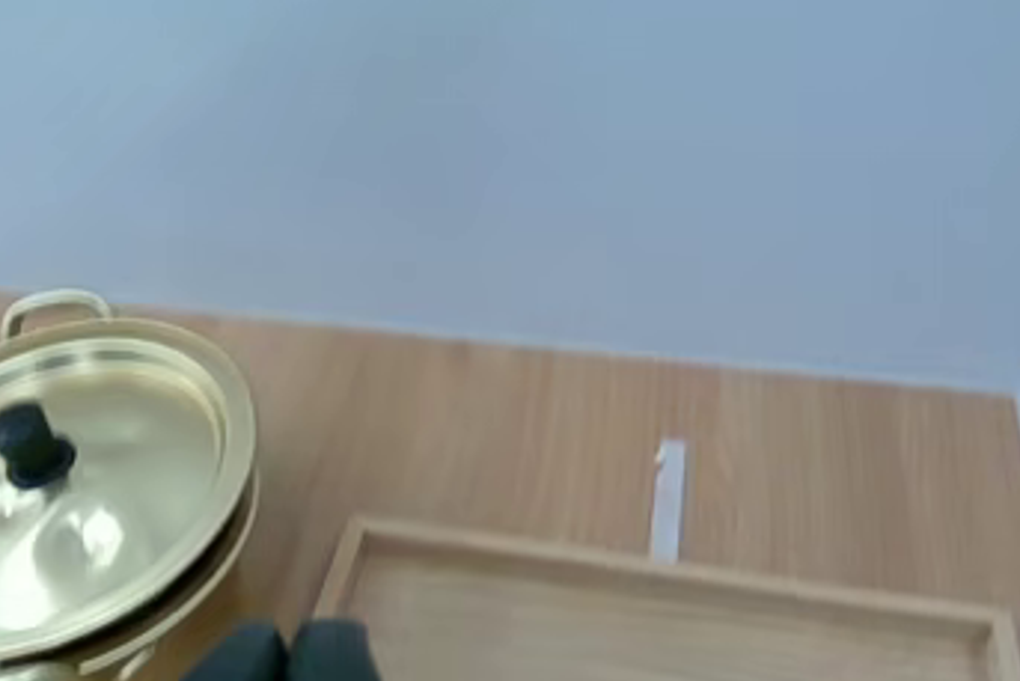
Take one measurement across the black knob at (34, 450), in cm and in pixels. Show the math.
Actual size ≈ 3.1 cm
Opposite edges: (8, 406), (53, 483)
Apparent size = √((53 − 8)² + (483 − 406)²) = 89 px
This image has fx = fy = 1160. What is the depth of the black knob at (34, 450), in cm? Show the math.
Distance from the camera = focal length × actual size ÷ apparent size = 1160 × 3.1 ÷ 89 = 40.4 cm
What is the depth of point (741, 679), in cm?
40.3
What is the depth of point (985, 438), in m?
0.48
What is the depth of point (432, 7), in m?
0.49
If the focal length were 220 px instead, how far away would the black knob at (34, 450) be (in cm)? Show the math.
Distance from the camera = focal length × actual size ÷ apparent size = 220 × 3.1 ÷ 89 = 7.7 cm
